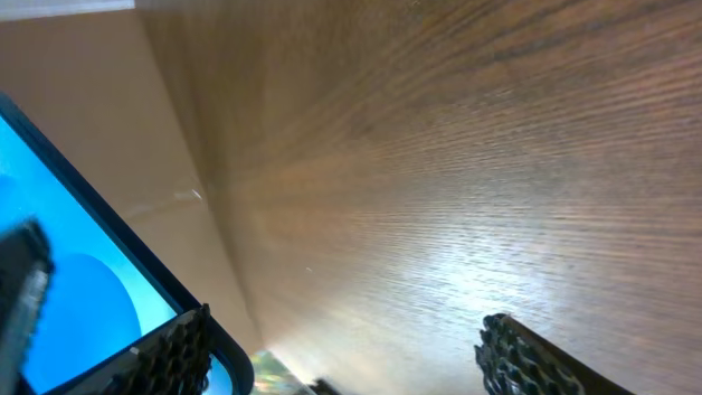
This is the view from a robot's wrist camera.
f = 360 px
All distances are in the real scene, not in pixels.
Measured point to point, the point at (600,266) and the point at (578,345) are four centimetres apart.
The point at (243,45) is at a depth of thirty-seven centimetres.
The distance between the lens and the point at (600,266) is fourteen centimetres.
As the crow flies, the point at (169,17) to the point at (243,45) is thirty centimetres.
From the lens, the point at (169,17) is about fifty-seven centimetres away.
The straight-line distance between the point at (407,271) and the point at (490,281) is seven centimetres.
